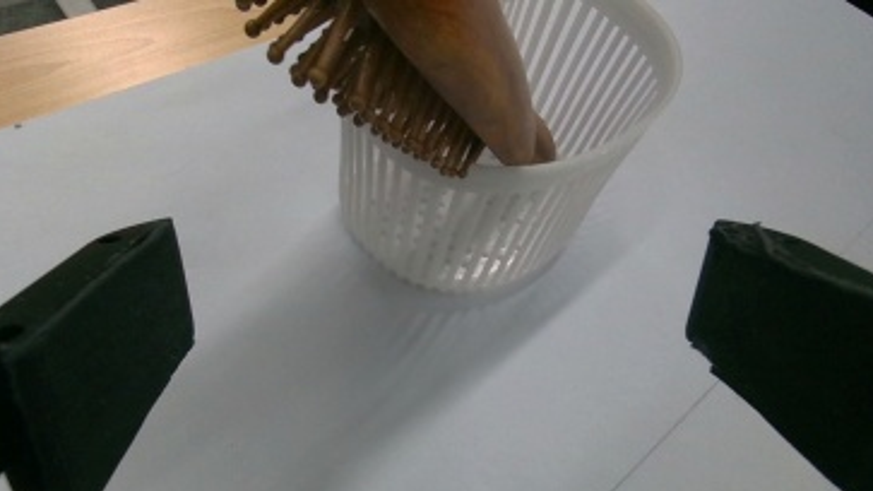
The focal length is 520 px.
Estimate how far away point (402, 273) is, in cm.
23.4
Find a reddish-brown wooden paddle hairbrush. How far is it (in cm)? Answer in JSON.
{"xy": [412, 61], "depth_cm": 11.2}
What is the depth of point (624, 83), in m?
0.228
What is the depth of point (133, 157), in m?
0.254
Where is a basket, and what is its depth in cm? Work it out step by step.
Location: (467, 234)
Edges: (370, 251), (665, 27)
Apparent size = √((665 − 370)² + (251 − 27)²) = 370 px
Actual size ≈ 15.1 cm
Distance from the camera = focal length × actual size / apparent size = 520 × 15.1 / 370 = 21.2 cm
